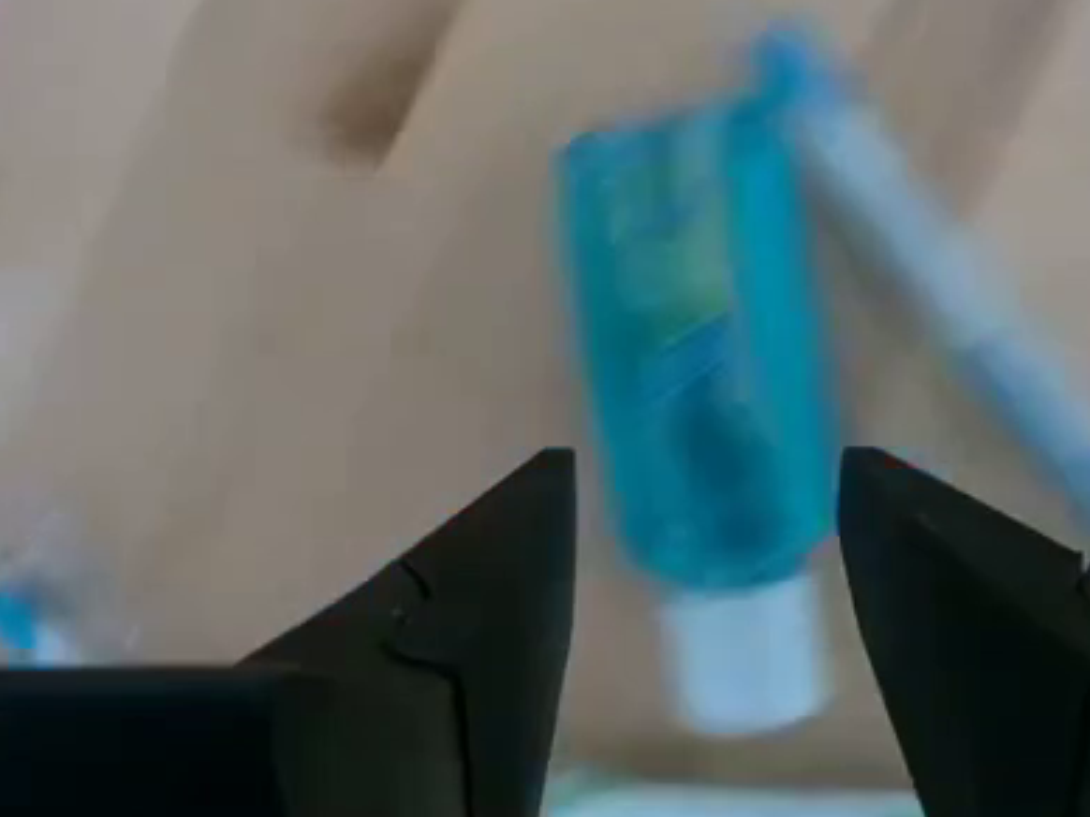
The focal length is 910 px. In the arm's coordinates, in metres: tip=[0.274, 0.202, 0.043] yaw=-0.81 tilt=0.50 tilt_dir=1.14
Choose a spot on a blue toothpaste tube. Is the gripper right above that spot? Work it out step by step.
Blue toothpaste tube: at (686, 366)
Spot straight below the gripper: (733, 469)
Offset right in the image ≈ -0.007 m
Offset up in the image ≈ 0.016 m
Image right, in the arm's axes = (cos(yaw), sin(yaw)) = (cos(-0.81), sin(-0.81)) = (0.689, -0.724)
Image up, in the arm's axes = (-sin(yaw), cos(yaw)) = (0.724, 0.689)
Move = offset right * image right + offset up * image up = -0.007 * (0.689, -0.724) + 0.016 * (0.724, 0.689) = (0.007, 0.016) m
New position = tip + move = (0.274, 0.202) + (0.007, 0.016) = (0.281, 0.218) m
Length of the move = sqrt(0.007^2 + 0.016^2) = 0.017 m
Lined up (within 0.02 m)? 0.017 < 0.02, so yes
